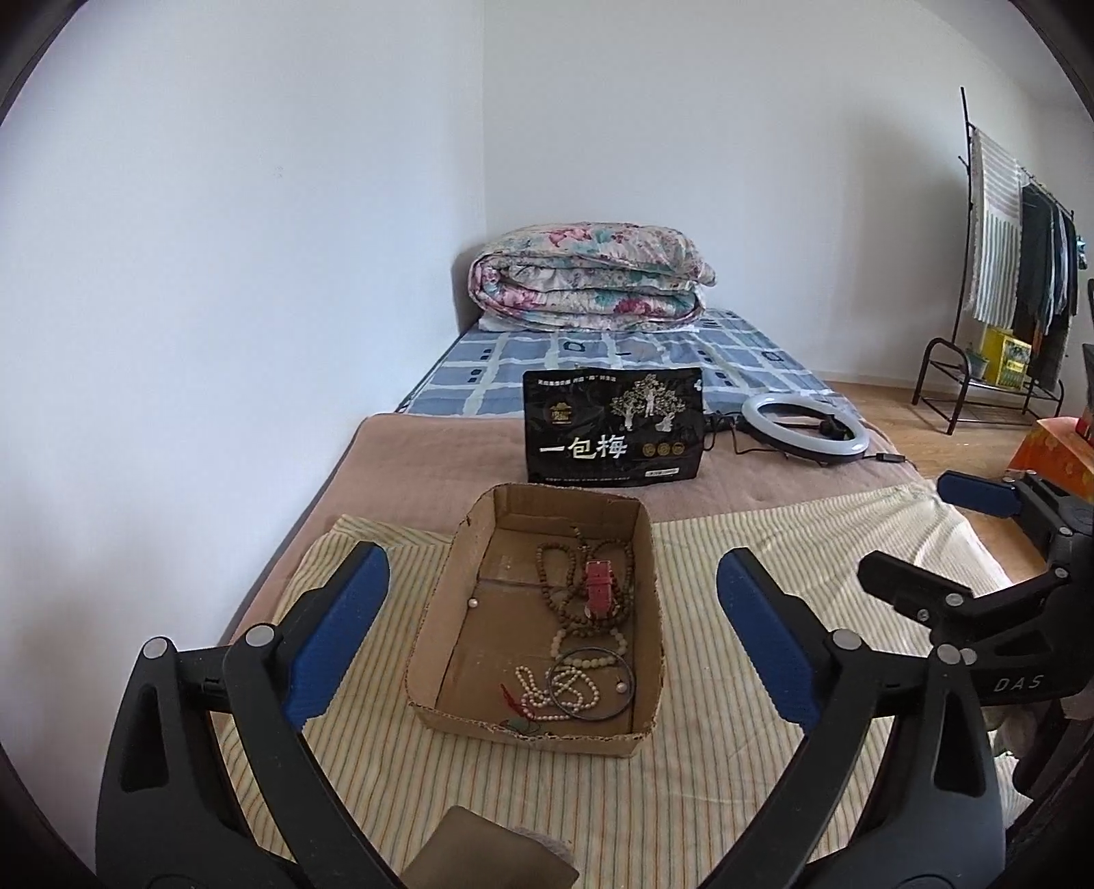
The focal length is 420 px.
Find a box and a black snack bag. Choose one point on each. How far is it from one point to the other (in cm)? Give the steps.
Box: at (469, 652), depth ≈ 32.1 cm
Black snack bag: at (598, 427), depth ≈ 53.4 cm
Offset in the image plane ≈ 23.4 cm
Depth offset = 53.4 - 32.1 = 21.3 cm
Straight-line distance = sqrt(offset in the image plane^2 + depth offset^2) = sqrt(23.4^2 + 21.3^2) = 31.6 cm
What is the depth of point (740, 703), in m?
0.268
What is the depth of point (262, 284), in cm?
39.1
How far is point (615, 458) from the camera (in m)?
0.540
